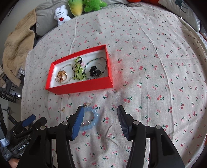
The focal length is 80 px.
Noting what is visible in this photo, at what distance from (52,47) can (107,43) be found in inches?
12.88

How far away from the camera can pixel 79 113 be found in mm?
95

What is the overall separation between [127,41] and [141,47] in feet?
0.164

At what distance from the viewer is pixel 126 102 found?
0.166 m

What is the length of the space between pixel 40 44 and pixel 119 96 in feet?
2.028

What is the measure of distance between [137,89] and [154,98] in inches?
1.79

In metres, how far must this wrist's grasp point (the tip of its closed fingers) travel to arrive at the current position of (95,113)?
0.060

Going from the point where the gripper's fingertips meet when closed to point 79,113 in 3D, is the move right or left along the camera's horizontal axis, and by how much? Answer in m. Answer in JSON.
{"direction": "left", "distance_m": 0.029}

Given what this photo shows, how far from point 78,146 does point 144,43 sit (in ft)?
1.151

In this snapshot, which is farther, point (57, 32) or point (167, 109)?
point (57, 32)

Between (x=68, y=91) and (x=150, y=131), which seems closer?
(x=150, y=131)

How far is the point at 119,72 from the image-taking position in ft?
0.650

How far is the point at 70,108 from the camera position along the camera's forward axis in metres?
0.206

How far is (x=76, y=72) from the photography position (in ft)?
0.624

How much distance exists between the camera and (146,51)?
0.191 metres

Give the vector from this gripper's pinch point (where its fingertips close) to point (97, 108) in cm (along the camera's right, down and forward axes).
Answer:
(-1.0, 1.3, 5.7)

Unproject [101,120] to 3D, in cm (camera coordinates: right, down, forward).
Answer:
(0.1, 7.5, 17.3)

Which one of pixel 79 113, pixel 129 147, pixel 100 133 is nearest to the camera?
pixel 79 113

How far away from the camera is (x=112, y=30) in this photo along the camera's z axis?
0.257 meters

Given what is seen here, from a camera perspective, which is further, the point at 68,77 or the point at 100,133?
the point at 68,77

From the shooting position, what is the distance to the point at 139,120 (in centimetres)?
14.6

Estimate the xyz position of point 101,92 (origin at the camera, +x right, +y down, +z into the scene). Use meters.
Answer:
(0.000, 0.013, 0.192)

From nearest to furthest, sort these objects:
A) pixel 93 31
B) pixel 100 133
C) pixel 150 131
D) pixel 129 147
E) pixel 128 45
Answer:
pixel 150 131 < pixel 129 147 < pixel 100 133 < pixel 128 45 < pixel 93 31

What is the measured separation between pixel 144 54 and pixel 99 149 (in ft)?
0.887

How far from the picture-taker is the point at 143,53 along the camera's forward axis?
0.632 ft

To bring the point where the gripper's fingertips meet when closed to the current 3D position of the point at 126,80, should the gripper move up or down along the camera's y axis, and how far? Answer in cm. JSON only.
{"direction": "up", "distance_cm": 5.3}

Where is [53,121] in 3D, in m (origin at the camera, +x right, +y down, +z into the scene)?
(-0.155, 0.111, 0.206)
